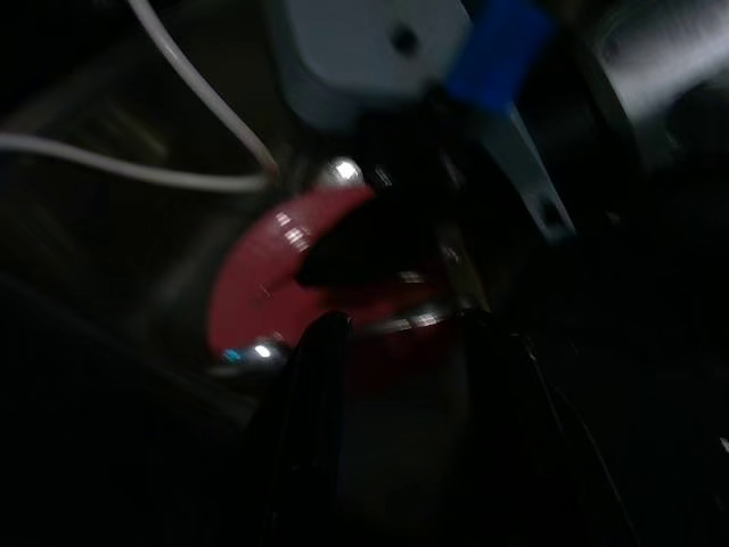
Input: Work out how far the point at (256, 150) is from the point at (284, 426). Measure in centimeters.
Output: 31.2 cm
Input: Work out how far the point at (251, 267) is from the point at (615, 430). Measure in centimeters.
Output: 33.6 cm
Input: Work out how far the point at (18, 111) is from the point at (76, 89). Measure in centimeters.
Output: 4.4 cm
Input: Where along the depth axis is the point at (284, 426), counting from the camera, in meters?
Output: The depth is 0.073 m.
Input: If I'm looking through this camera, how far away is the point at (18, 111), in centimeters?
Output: 34.2 cm from the camera.
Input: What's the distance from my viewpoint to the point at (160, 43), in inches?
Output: 11.8 in or so.
